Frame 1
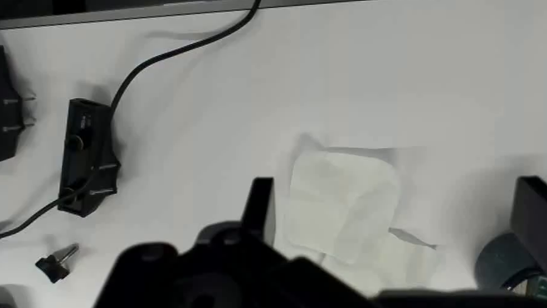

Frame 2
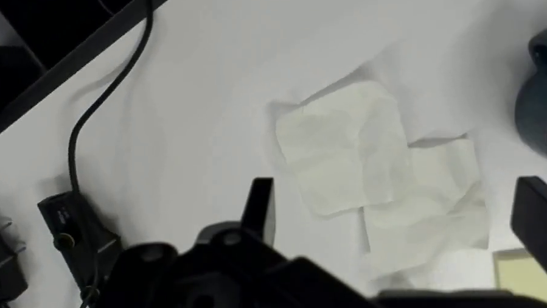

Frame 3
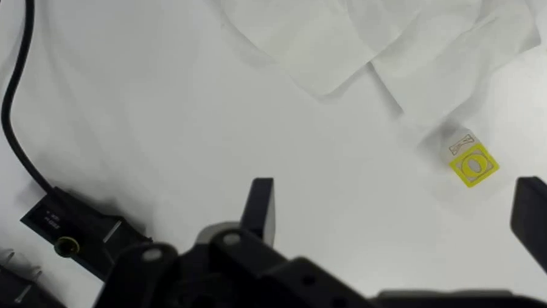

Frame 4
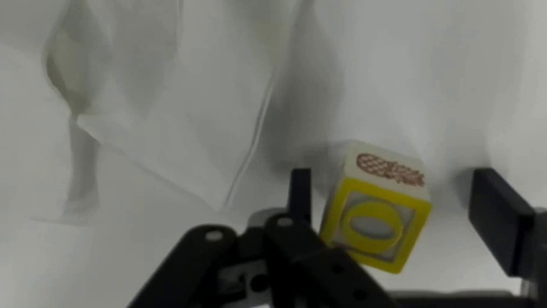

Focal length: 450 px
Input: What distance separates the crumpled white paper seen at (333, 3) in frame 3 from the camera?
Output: Its depth is about 33.1cm.
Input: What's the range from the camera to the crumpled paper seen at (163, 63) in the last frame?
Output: The camera is 15.9cm from the crumpled paper seen at (163, 63) in the last frame.
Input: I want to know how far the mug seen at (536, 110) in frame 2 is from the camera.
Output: Around 34.2cm.
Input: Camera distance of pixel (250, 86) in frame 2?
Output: That's 43.8cm.
